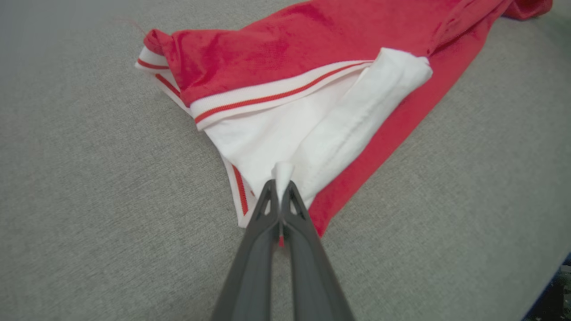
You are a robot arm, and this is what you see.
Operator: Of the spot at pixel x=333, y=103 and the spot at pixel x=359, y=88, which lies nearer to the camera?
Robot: the spot at pixel x=359, y=88
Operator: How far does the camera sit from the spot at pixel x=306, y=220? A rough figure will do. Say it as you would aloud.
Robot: eight centimetres
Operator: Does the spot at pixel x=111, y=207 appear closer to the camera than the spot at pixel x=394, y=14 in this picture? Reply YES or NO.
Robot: YES
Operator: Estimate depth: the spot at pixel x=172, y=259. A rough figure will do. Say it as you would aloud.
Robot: thirteen centimetres
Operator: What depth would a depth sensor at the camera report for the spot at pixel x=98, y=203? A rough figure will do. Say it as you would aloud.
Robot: fourteen centimetres
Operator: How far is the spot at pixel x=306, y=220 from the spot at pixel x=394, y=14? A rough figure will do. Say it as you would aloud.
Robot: twenty-one centimetres
